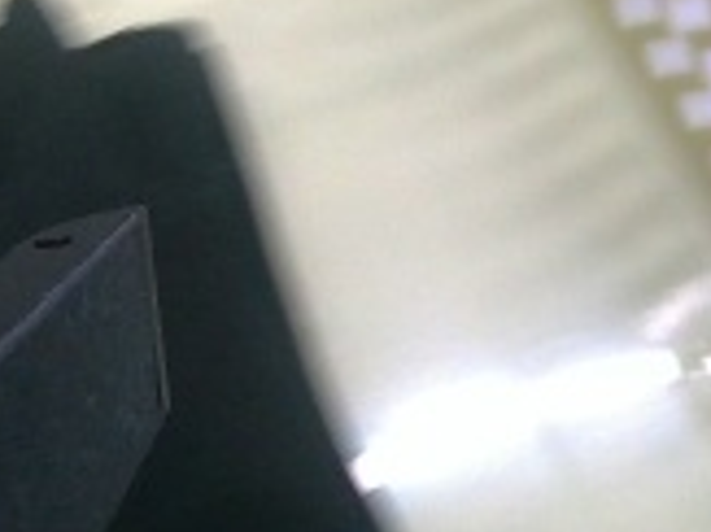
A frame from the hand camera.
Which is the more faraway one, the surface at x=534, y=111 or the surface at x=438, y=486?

The surface at x=534, y=111 is farther.

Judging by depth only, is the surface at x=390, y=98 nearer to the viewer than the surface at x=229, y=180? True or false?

false

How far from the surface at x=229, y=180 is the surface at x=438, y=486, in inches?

Just about 3.0 inches.

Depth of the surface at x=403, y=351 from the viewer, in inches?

8.0 inches or so.

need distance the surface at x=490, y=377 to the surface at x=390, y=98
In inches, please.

Straight line: 2.9 inches.

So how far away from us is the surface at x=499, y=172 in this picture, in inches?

Roughly 8.6 inches.

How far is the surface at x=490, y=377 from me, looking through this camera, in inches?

Around 7.9 inches.

